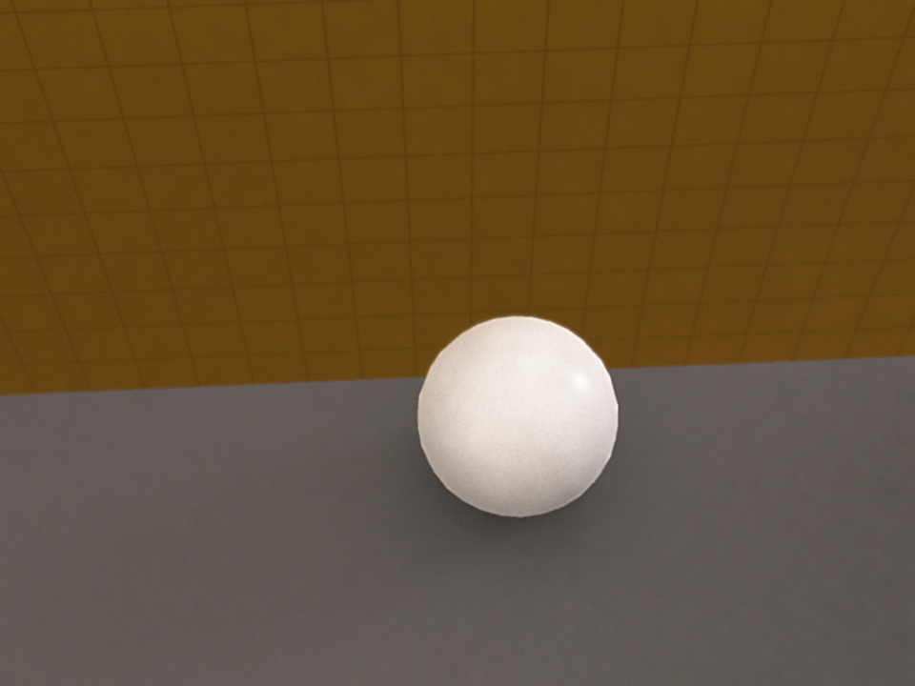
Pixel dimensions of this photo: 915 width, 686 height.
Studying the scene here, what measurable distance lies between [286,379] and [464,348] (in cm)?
70.5

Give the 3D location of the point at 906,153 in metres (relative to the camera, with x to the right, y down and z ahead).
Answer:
(0.301, -0.127, 0.911)

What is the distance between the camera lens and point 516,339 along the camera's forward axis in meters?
0.399

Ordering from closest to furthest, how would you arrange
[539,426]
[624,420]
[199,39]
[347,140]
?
1. [539,426]
2. [624,420]
3. [199,39]
4. [347,140]

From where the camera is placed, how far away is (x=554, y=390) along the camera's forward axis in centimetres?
39.1

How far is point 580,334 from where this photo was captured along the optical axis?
106.4 centimetres

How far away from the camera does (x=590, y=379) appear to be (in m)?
0.399

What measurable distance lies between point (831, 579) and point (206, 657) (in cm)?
19.2

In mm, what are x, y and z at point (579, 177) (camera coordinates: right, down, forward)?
(82, -111, 914)

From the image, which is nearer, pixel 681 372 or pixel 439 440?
pixel 439 440

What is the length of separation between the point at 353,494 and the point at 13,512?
4.27 inches

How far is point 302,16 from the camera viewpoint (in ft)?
2.588

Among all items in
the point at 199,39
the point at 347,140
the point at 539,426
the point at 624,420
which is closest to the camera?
the point at 539,426

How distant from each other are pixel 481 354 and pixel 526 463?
34 millimetres

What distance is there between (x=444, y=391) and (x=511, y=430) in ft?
0.081

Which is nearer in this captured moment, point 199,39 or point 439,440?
point 439,440

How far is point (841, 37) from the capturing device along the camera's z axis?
2.701 feet

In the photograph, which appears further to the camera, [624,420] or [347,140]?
[347,140]

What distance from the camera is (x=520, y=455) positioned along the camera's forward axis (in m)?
0.389

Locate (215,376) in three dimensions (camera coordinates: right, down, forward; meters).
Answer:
(-0.193, 0.027, 1.086)

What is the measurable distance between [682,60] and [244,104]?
27.2 cm

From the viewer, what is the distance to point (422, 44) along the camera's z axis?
81.1 centimetres

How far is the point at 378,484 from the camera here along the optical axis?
0.440 meters
